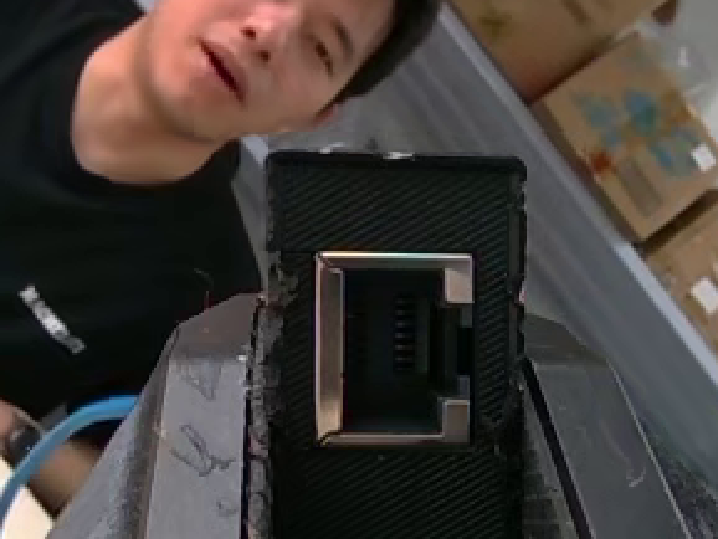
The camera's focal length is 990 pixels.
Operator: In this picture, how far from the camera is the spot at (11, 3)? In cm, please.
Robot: About 79.3cm.
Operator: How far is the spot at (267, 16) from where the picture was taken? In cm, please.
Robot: Around 73.0cm.
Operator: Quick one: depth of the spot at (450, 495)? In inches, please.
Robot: Roughly 3.1in from the viewpoint.
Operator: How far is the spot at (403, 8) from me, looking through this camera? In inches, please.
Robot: I'd say 31.4in.
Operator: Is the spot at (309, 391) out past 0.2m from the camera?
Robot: Nope
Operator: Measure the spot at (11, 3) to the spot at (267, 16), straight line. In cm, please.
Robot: It comes to 23.1cm.
